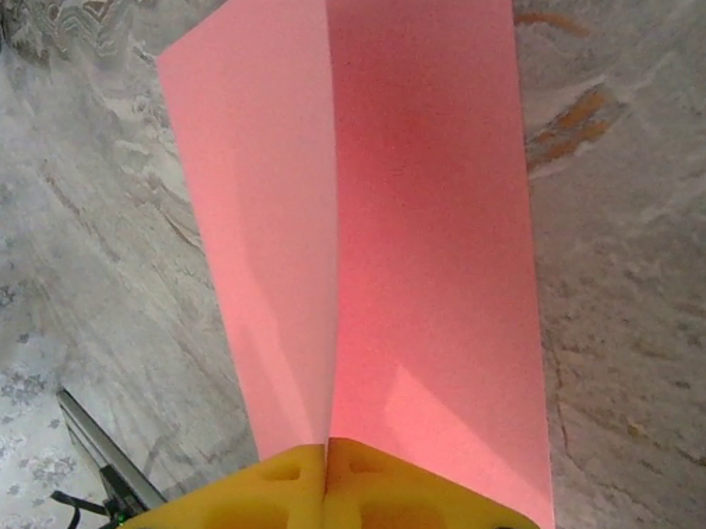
After a 9 centimeters push forward along its pointing axis, is the end effector still shy of the pink paper at pixel column 247, row 80? Return JSON.
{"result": false}
Lateral offset direction of the pink paper at pixel column 247, row 80 relative to the TCP: left or right? Return JSON.
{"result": "left"}
How much up or down, in end-effector terms, separates the jaws' aim from the pink paper at pixel column 247, row 80? In cm, please. Return JSON. Count up as positive.
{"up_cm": 5.7}
